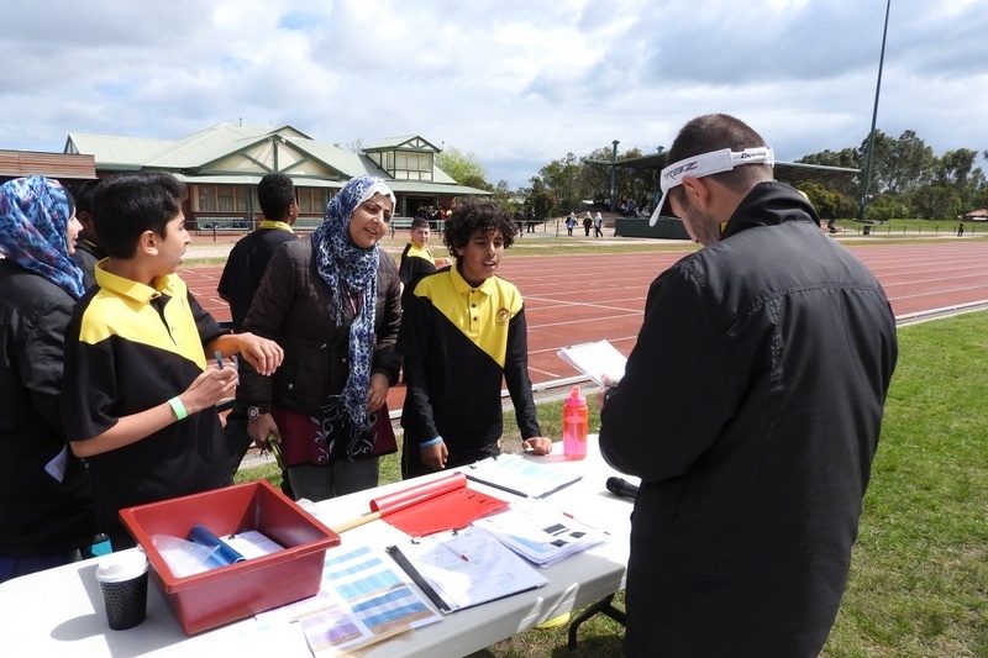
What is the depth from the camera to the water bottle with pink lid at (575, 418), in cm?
281.8
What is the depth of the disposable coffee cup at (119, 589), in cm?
155.7
